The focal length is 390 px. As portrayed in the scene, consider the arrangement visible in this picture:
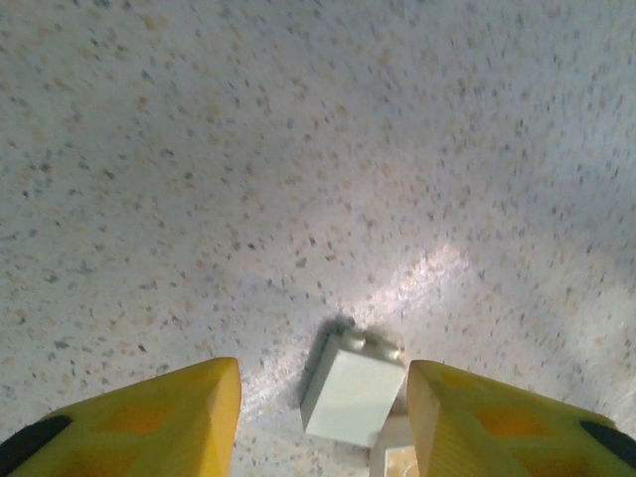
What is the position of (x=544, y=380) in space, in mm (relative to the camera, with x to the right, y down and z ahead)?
(111, 70, 189)

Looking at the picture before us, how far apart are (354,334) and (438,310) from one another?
4.1cm

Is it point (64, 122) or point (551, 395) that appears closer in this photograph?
point (64, 122)

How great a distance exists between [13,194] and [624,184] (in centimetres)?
24.9

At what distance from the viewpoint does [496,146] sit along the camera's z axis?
0.524ft

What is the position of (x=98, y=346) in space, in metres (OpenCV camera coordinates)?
(-0.086, 0.042, 0.150)

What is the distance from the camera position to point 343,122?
0.485 feet

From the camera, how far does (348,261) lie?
0.159m

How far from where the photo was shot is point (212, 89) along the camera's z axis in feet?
0.452

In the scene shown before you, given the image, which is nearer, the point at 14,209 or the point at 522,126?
the point at 14,209

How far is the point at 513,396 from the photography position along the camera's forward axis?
0.070m

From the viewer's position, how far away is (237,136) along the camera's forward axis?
5.61 inches

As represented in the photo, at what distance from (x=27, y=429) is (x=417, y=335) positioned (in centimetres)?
14.4

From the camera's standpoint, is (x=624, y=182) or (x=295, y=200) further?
(x=624, y=182)

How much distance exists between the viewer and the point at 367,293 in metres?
0.164

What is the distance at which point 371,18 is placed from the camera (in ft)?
0.465

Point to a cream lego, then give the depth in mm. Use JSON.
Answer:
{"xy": [350, 399], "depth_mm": 155}

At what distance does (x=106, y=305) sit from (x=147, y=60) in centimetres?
9.1
